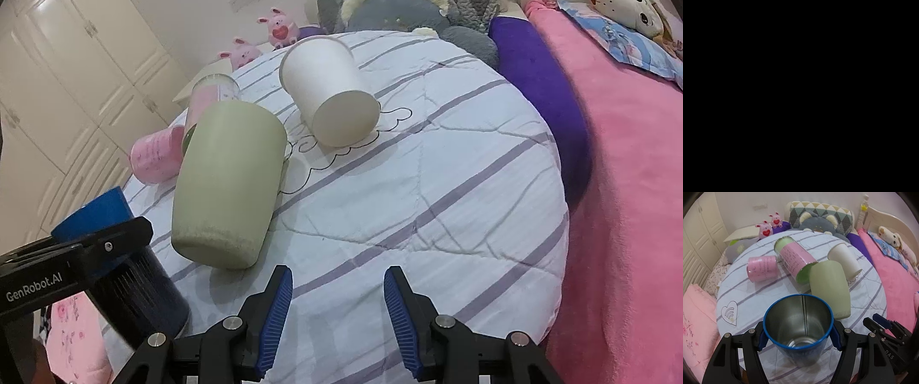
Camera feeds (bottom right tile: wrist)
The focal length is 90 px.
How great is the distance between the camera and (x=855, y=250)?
0.298m

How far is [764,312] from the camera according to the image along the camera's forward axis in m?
0.186

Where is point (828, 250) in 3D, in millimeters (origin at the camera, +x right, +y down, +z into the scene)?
(104, -134, 289)

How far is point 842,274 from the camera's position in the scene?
6.09 inches

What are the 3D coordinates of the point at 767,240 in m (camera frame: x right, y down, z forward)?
(-0.131, -0.201, 0.328)

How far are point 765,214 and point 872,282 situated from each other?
4.668 ft

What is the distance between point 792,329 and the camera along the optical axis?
12.6cm

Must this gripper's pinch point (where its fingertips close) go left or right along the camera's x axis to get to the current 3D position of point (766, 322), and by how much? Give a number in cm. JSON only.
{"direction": "left", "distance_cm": 3.3}

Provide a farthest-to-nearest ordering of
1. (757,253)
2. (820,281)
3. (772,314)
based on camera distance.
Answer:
(757,253)
(820,281)
(772,314)

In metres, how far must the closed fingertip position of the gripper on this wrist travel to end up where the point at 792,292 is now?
0.087

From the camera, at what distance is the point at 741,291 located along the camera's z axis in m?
0.212

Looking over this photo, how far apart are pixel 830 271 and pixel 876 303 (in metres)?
0.182

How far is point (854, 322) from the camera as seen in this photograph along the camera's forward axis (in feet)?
0.553

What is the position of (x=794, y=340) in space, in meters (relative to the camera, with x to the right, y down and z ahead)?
(-0.008, 0.088, 0.136)

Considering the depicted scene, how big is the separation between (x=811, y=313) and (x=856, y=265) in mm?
168

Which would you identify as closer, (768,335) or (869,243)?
(768,335)

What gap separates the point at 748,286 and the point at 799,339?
0.185 m

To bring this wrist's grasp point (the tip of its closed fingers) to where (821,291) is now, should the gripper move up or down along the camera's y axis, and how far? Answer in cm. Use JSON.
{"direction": "up", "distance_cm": 3.2}

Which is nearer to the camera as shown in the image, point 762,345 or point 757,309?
point 762,345

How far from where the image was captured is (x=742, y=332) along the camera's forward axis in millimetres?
160

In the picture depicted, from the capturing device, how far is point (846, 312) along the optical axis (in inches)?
5.15

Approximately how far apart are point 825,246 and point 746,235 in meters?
1.113

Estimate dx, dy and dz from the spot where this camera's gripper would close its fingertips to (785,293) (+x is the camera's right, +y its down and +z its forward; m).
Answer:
(-0.030, -0.025, 0.081)

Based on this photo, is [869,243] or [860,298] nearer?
[860,298]

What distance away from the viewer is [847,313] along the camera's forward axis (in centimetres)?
13.1

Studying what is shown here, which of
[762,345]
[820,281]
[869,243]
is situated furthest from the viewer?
[869,243]

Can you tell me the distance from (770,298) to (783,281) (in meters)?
0.056
